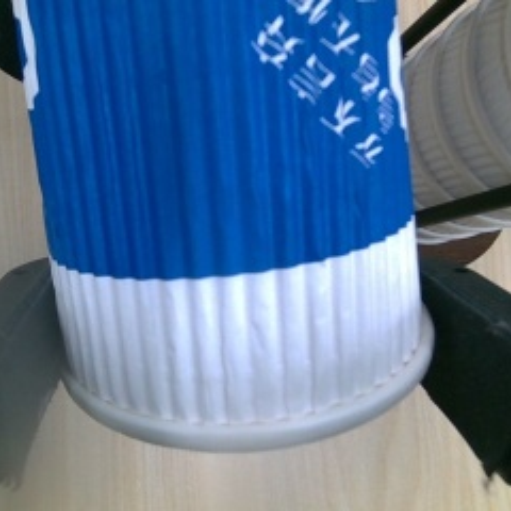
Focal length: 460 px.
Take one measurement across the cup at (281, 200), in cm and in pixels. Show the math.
Real size ≈ 5.1 cm
Edge pixels: (45, 225), (409, 187)
Apparent size = √((409 − 45)² + (225 − 187)²) = 366 px
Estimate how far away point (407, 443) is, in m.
0.22
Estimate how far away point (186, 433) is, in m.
0.06
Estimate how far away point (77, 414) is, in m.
0.19
